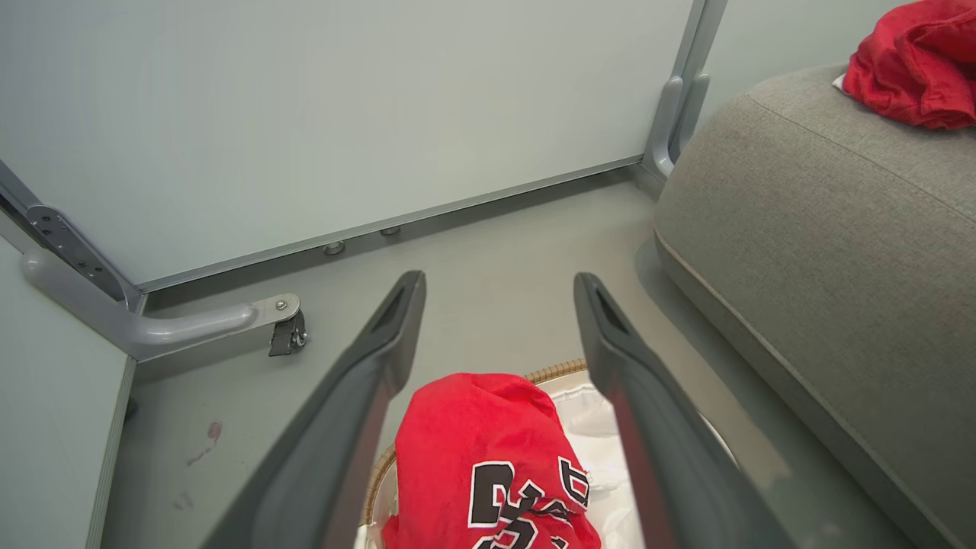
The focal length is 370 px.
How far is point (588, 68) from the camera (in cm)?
60.5
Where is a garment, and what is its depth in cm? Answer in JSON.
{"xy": [492, 485], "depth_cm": 28.2}
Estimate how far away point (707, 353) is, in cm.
55.5
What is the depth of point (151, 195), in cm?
46.5
